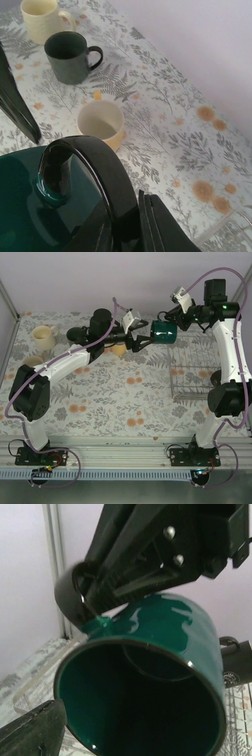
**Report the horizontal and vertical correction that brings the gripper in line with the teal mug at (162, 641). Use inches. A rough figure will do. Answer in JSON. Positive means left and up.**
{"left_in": 0, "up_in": 1}

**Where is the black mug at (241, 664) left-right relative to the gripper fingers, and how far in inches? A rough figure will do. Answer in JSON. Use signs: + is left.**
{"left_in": -6}

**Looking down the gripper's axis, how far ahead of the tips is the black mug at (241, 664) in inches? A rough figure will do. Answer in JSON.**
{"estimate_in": 12}

